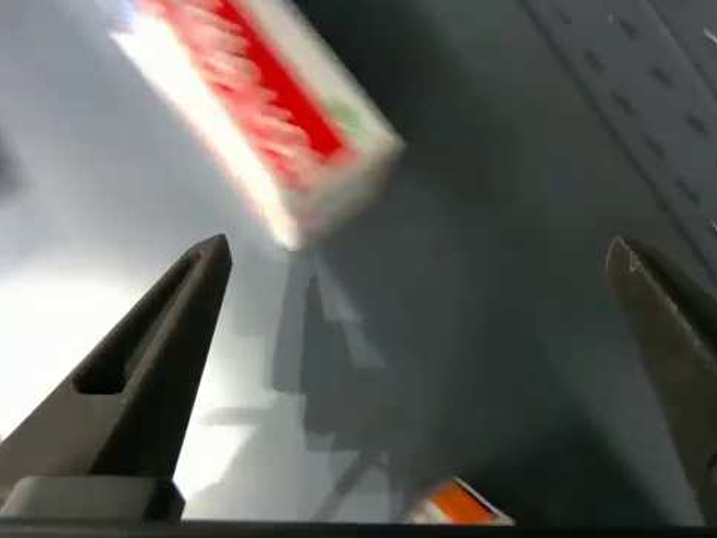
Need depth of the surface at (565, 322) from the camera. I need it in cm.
22.3 centimeters
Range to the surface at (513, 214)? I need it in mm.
222 millimeters
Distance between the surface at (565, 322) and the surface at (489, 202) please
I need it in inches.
2.6 inches
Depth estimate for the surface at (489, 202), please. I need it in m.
0.221 meters
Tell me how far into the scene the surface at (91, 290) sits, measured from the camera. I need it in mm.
186 millimeters
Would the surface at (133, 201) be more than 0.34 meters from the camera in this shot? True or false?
false
